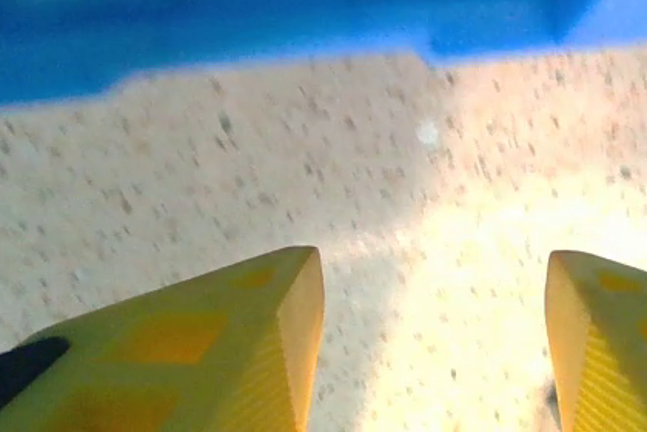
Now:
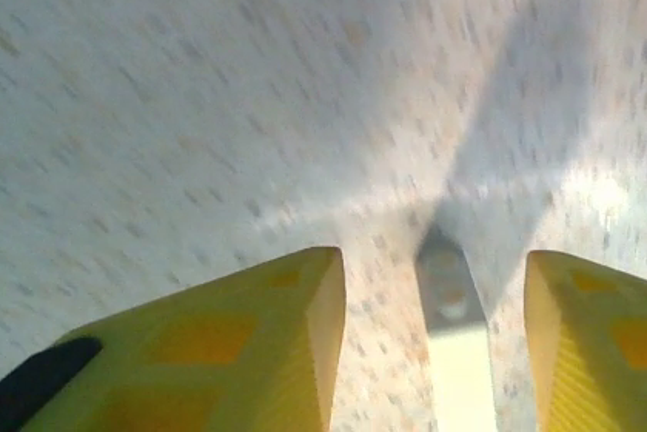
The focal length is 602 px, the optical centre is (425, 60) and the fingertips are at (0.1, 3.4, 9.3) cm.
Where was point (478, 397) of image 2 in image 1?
out of view
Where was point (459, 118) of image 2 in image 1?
[477, 234]
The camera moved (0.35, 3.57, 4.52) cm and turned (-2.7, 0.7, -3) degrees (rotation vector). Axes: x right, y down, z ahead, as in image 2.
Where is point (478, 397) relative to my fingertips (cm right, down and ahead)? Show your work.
In image 1: out of view, so can't triangulate
Estimated depth ≈ 15.7 cm
Right of the camera = (x − centre x) × depth ÷ focal length = (478 − 425) × 15.7 ÷ 602 = 1.4 cm
Down from the camera = (y − centre y) × depth ÷ focal length = (397 − 60) × 15.7 ÷ 602 = 8.8 cm
From the fingertips = (right, down, depth) − fingertips = (1.4, 8.8, 15.7) − (0.1, 3.4, 9.3) = (1.3, 5.4, 6.4) cm
Would closing now pinch that exact spot? no
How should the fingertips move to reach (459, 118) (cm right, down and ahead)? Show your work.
In image 1: (477, 234)
Lens distortion: small
Without the rotation = (477, 234) rotated by (2.7, -0.7, 3) degrees = (461, 206)
Parallax in y = 206 − 118 = 88 px
Pixels from centre = 206 − 60 = 146 px
Depth = (focal length × move down − pixels from centre × move ahead) ÷ parallax = (602 × 3.57 − 146 × 4.52) ÷ 88 = (2149.14 − 659.92) ÷ 88 = 1489.22 ÷ 88 = 16.9 cm
Right of the camera = (x − centre x) × depth ÷ focal length = (459 − 425) × 16.9 ÷ 602 = 1.0 cm
Down from the camera = (y − centre y) × depth ÷ focal length = (118 − 60) × 16.9 ÷ 602 = 1.6 cm
From the fingertips = (right, down, depth) − fingertips = (1.0, 1.6, 16.9) − (0.1, 3.4, 9.3) = (0.9, -1.8, 7.6) cm
Would closing now pinch that exact spot? no
